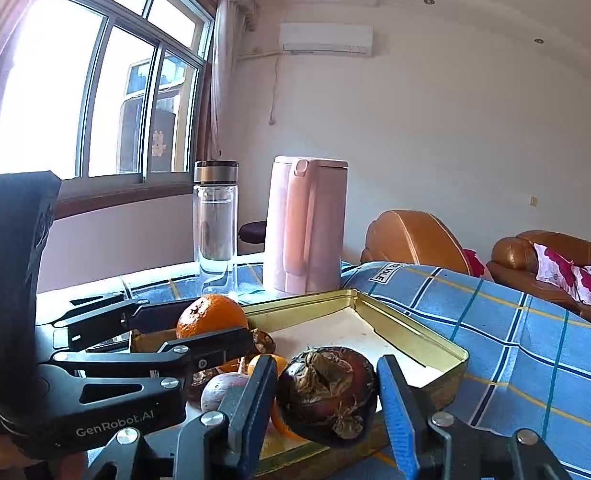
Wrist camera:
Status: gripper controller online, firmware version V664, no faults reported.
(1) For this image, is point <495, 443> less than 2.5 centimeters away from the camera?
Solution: Nope
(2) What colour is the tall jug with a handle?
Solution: The jug is pink.
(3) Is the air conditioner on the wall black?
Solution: No, it's white.
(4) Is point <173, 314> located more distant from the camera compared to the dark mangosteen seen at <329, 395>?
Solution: Yep
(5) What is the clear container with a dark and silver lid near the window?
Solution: It is a glass water bottle.
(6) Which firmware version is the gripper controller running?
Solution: V664
